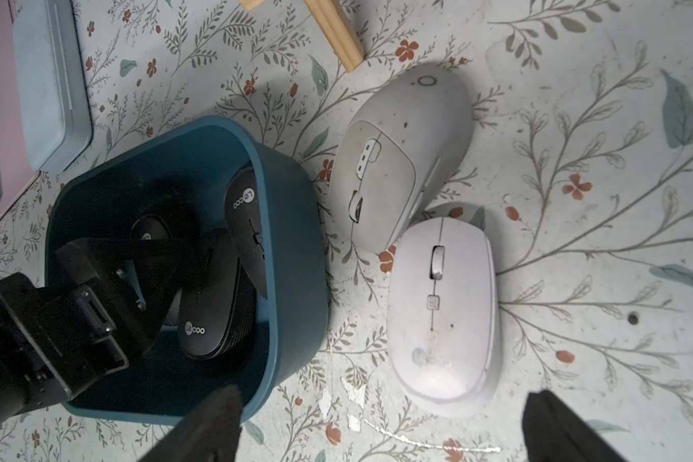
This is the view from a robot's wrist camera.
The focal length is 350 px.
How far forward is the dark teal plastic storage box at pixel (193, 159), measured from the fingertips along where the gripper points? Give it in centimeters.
~17.1 centimeters

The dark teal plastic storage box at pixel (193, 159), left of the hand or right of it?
left

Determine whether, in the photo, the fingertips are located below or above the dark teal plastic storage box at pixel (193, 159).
below

